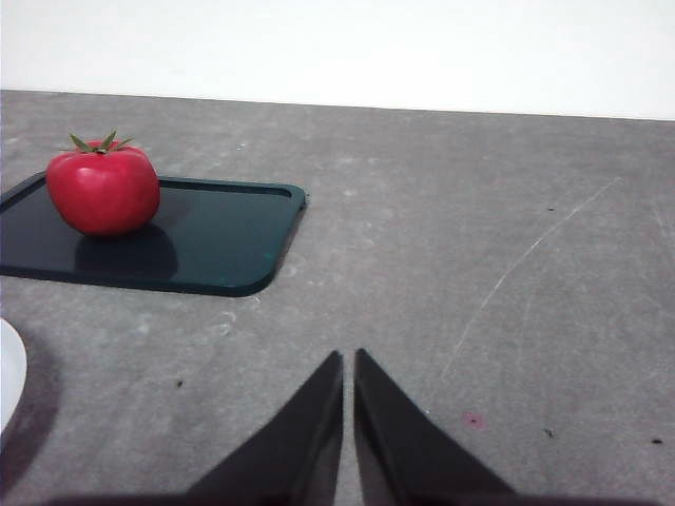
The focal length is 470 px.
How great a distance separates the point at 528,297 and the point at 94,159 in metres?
0.322

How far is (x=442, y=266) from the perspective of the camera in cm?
36.0

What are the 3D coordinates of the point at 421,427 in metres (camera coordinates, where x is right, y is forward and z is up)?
(0.013, 0.084, -0.031)

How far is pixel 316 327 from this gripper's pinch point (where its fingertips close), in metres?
0.181

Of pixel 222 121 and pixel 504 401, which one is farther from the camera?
pixel 222 121

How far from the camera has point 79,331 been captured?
0.295 metres

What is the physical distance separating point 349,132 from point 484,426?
0.439 meters

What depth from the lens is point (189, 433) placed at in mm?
236

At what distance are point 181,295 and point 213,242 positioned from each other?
0.062m

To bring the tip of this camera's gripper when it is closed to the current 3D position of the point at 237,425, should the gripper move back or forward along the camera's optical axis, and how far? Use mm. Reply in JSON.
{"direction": "forward", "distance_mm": 118}

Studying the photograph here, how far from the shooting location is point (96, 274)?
33.2 centimetres

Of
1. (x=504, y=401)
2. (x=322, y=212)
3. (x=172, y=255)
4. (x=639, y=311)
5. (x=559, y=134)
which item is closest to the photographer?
(x=504, y=401)

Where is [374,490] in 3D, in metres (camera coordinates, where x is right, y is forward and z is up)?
(0.006, 0.093, -0.046)

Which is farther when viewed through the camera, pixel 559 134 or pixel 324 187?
pixel 559 134

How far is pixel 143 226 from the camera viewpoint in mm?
395

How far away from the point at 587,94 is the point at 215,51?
0.514 m

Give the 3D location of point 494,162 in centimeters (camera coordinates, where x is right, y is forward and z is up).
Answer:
(16.4, 52.7, 9.8)

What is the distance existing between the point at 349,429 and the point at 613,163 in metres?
0.452

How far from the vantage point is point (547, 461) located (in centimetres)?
22.6

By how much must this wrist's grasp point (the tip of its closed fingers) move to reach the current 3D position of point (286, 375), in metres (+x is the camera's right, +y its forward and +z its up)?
(-0.035, 0.145, -0.040)

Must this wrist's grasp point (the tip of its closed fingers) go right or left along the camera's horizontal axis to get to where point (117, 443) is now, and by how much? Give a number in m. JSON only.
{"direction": "left", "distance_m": 0.111}

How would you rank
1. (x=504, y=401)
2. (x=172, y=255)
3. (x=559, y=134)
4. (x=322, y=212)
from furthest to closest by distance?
(x=559, y=134) → (x=322, y=212) → (x=172, y=255) → (x=504, y=401)

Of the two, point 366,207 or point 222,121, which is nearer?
point 366,207

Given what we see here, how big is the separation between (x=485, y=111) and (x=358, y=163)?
26.1 cm

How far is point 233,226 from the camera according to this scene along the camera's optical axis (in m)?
0.397

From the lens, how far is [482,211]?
43.2 centimetres

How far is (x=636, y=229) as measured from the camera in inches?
16.11
